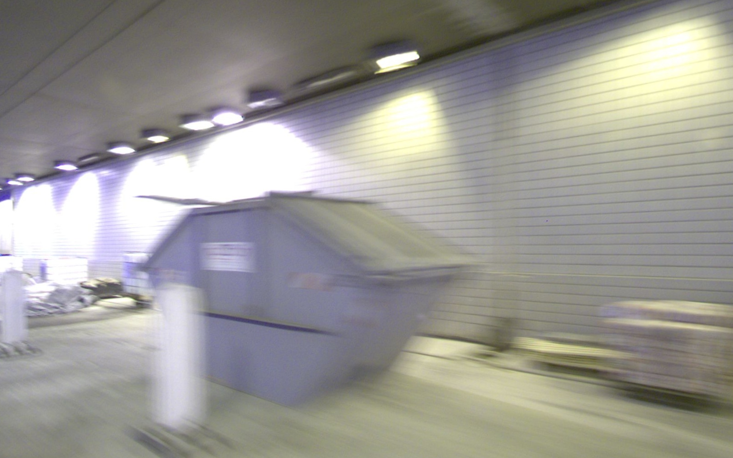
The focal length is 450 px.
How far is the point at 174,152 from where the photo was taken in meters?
12.3

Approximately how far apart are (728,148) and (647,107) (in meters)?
0.93

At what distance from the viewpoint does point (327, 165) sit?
8.77 meters

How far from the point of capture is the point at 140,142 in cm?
1268

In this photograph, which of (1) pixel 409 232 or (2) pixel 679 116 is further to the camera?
(2) pixel 679 116

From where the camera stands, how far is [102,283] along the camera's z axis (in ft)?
42.7

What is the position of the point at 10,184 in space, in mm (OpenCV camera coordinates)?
(-15357, -1872, 18597)

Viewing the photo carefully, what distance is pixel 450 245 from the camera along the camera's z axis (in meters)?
4.73

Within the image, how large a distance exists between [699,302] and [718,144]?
1.79 meters

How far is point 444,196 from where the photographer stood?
7.25m

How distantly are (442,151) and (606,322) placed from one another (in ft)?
10.8

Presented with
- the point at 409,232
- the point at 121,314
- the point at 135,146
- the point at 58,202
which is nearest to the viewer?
the point at 409,232

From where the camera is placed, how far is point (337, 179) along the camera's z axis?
8.65m

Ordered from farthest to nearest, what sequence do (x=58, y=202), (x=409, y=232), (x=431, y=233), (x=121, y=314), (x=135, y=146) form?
(x=58, y=202) > (x=135, y=146) > (x=121, y=314) > (x=431, y=233) > (x=409, y=232)

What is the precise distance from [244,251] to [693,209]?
4.97 meters

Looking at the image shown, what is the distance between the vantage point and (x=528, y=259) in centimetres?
642

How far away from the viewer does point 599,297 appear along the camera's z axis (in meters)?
5.79

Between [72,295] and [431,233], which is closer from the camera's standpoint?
[431,233]

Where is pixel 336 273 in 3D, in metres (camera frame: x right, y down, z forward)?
(-0.25, 0.35, 3.70)

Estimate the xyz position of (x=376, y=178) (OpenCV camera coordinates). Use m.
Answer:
(0.17, -0.86, 8.06)

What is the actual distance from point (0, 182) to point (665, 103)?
2390 cm

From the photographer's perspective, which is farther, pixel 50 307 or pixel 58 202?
pixel 58 202

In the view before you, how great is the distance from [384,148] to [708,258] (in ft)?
15.4
